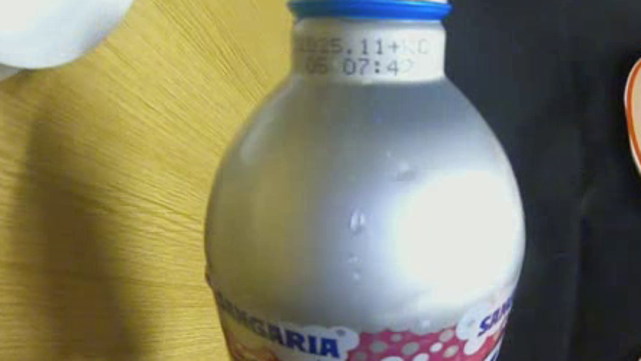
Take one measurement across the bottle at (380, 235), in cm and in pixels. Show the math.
Actual size ≈ 5.8 cm
Endpoints: (211, 190), (518, 273)
Apparent size = √((518 − 211)² + (273 − 190)²) = 318 px
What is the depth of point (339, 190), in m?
0.070
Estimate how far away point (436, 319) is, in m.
0.075
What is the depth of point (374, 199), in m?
0.069
